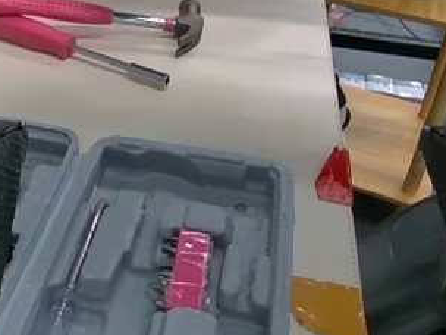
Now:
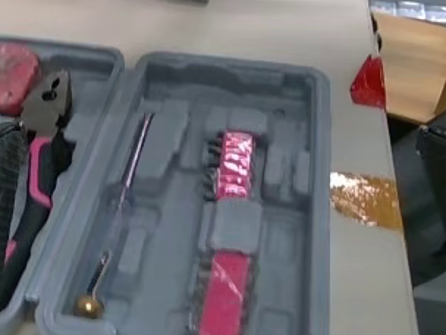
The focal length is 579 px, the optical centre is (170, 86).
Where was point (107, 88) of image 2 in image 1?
[59, 174]
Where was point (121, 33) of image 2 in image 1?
[77, 113]
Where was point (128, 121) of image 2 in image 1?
[78, 212]
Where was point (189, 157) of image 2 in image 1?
[142, 257]
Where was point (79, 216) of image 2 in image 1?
[14, 325]
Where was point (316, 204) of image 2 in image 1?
[275, 319]
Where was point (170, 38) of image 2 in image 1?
[131, 120]
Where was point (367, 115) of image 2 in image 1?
[332, 213]
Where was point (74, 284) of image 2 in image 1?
out of view
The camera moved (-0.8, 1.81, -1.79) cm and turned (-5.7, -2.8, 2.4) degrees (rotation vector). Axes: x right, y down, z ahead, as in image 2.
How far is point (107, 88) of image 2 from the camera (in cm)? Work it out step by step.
In image 1: (59, 174)
Lens distortion: small
With the camera's turn undone = (59, 174) rotated by (5.7, 2.8, -2.4) degrees = (92, 119)
Shift in y = 119 - 88 = 31 px
Pixels from centre = 119 - 86 = 33 px
Depth = (focal length * move down - pixels from centre * move ahead) / shift = (579 * 1.81 - 33 * (-1.79)) / 31 = (1047.99 - (-59.07)) / 31 = 1107.06 / 31 = 35.7 cm
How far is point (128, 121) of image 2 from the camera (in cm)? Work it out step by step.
In image 1: (78, 212)
Lens distortion: small
With the camera's turn undone = (78, 212) rotated by (5.7, 2.8, -2.4) degrees = (112, 155)
Shift in y = 155 - 121 = 34 px
Pixels from centre = 155 - 86 = 69 px
Depth = (focal length * move down - pixels from centre * move ahead) / shift = (579 * 1.81 - 69 * (-1.79)) / 34 = (1047.99 - (-123.51)) / 34 = 1171.5 / 34 = 34.5 cm
